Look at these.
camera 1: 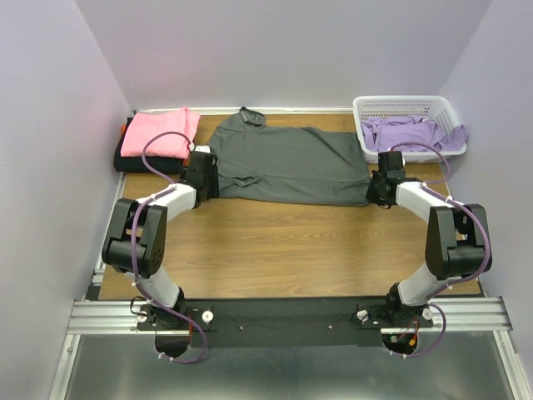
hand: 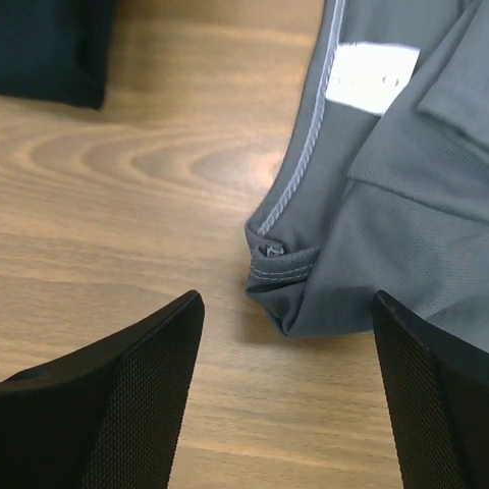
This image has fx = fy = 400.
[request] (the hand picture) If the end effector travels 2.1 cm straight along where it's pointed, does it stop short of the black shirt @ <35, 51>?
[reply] Yes.
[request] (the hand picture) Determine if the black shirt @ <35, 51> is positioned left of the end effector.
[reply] Yes.
